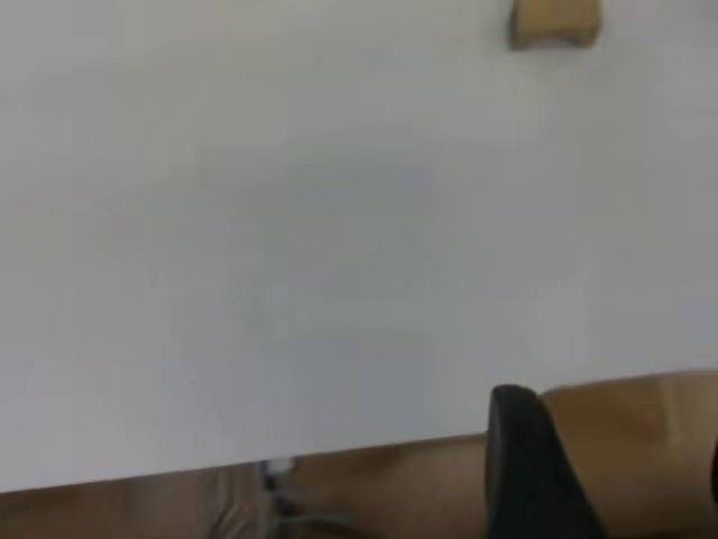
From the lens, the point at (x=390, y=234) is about 0.50 m away.
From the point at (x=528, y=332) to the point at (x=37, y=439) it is 0.35 m.
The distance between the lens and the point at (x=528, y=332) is 0.48 m.
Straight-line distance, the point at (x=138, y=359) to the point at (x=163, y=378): 0.02 m.
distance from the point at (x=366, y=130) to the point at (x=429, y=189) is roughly 0.07 m
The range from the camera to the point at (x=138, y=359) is 0.49 m.
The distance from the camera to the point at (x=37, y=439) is 0.48 m.
